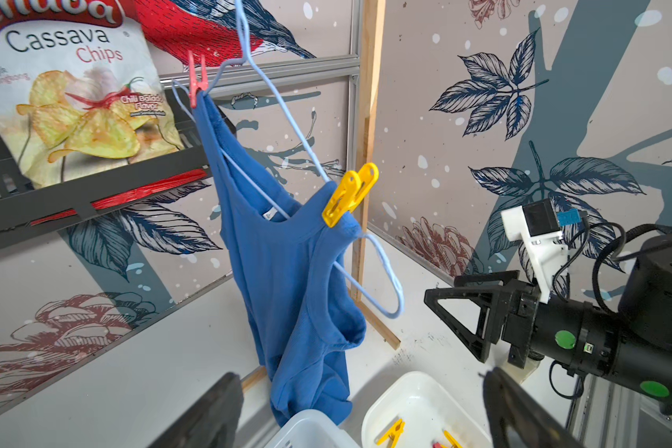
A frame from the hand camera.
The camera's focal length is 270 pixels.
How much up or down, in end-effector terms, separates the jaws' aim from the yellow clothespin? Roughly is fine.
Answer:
up by 31 millimetres
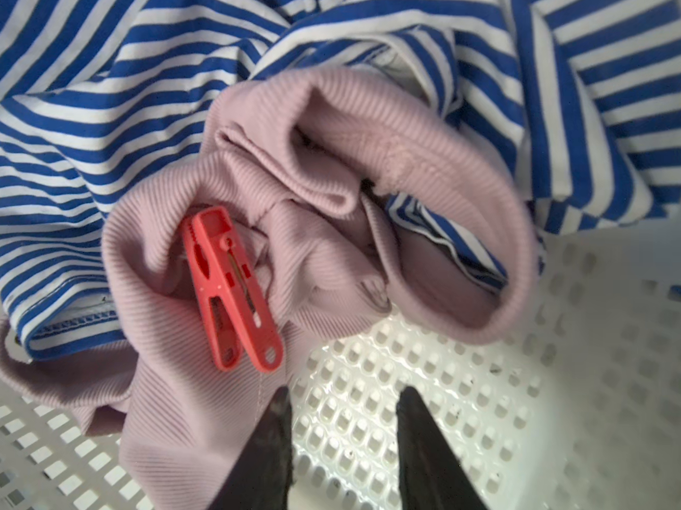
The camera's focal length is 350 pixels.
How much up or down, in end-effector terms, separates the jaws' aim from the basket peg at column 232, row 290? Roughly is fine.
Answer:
up by 16 millimetres
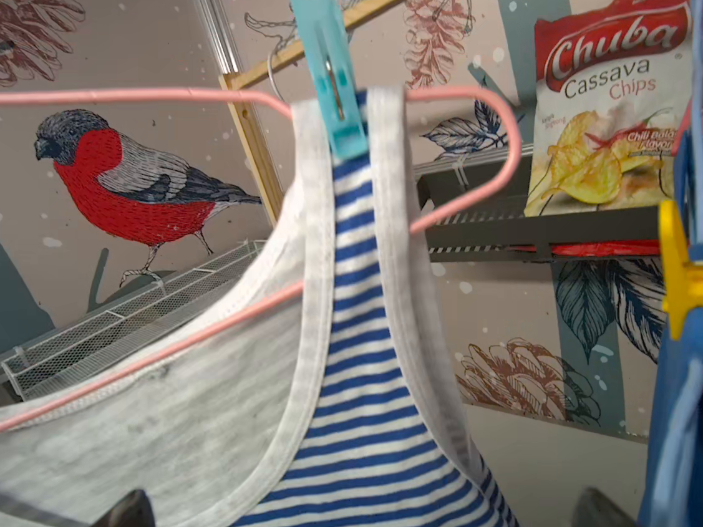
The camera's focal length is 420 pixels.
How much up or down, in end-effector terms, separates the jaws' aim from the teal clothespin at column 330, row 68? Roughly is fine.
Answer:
up by 81 millimetres
